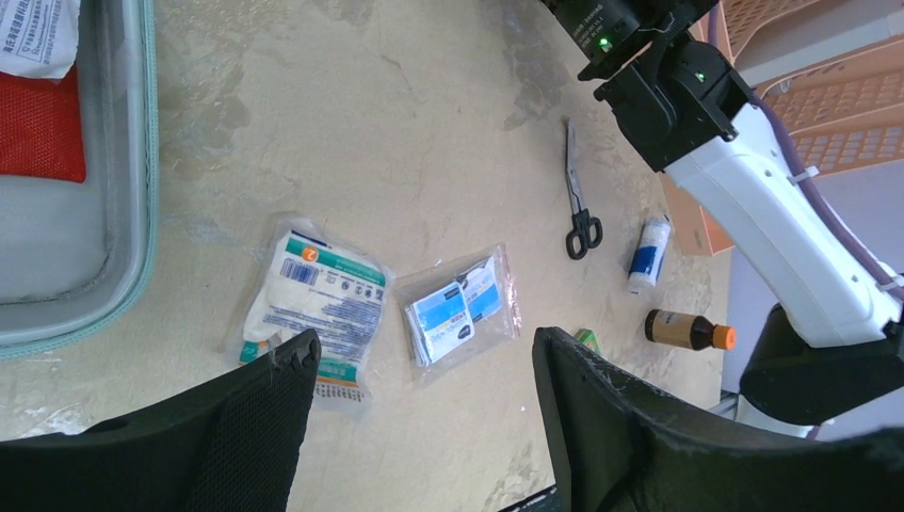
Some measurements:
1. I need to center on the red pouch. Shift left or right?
left
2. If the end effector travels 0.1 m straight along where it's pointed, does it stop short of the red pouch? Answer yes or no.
no
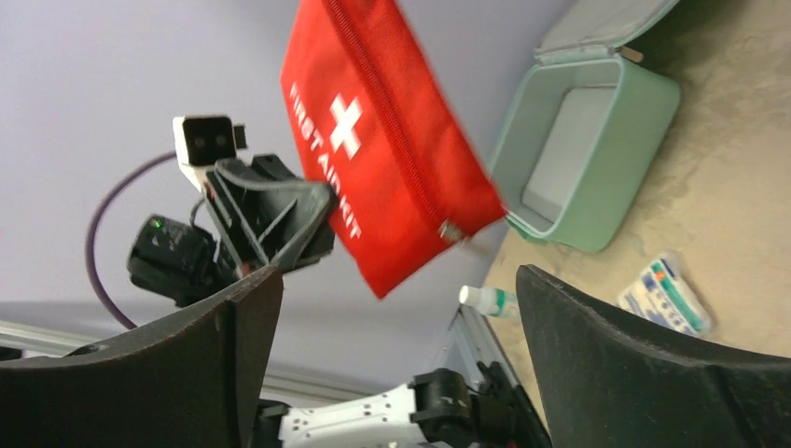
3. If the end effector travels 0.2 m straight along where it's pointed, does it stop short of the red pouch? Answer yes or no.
no
